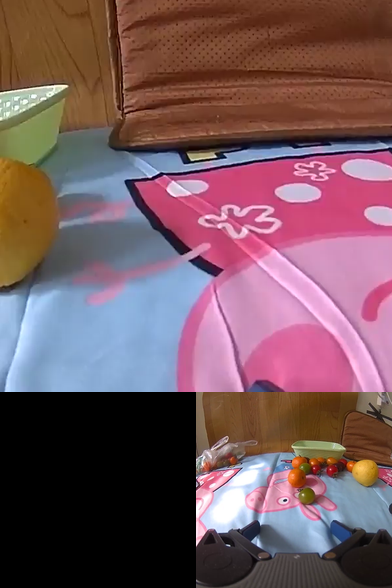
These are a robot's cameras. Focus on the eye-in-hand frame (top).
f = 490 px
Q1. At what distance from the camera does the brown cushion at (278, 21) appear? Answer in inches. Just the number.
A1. 19.5

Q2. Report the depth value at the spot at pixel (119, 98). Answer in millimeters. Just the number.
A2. 513

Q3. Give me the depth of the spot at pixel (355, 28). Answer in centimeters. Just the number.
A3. 50.9

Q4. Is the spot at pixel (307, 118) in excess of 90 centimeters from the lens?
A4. no

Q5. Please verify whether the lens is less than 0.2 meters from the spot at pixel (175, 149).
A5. no

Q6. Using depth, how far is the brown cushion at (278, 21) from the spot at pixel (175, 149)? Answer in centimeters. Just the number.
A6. 21.4

